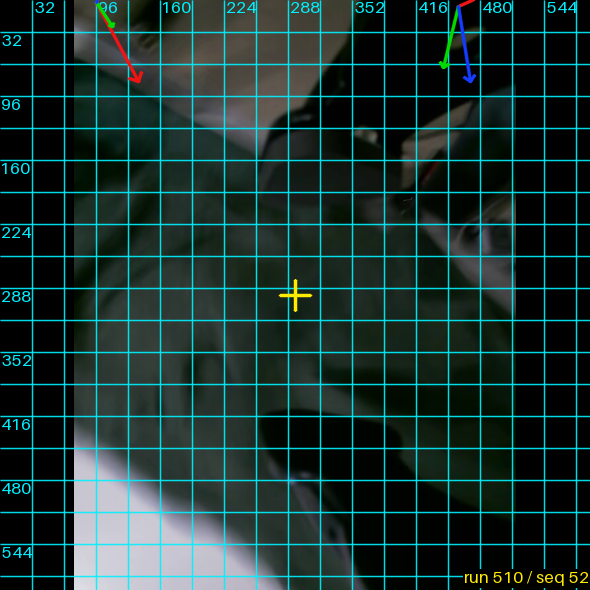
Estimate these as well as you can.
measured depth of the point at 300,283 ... 165 mm
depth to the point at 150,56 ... 164 mm
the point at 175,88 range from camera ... 164 mm
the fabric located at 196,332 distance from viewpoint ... 165 mm
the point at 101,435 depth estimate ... 164 mm
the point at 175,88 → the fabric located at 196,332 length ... 119 mm
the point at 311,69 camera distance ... 162 mm
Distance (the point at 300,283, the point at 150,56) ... 132 mm
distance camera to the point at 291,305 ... 165 mm
